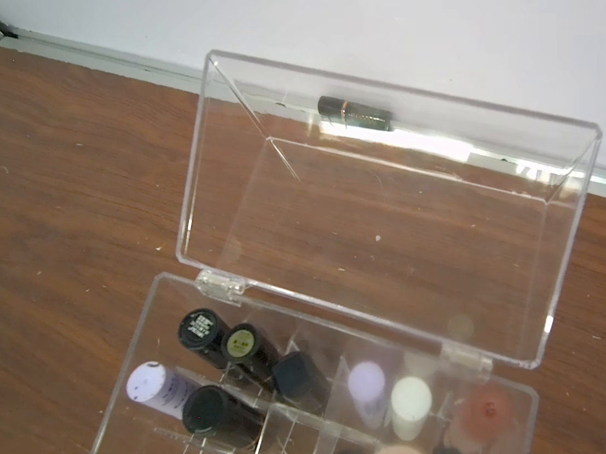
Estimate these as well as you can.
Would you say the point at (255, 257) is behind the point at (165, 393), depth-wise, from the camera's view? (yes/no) yes
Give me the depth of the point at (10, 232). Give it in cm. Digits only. 39.0
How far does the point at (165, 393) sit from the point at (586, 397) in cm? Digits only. 25.1
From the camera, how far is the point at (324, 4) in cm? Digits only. 31.9
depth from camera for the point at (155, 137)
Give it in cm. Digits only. 44.4
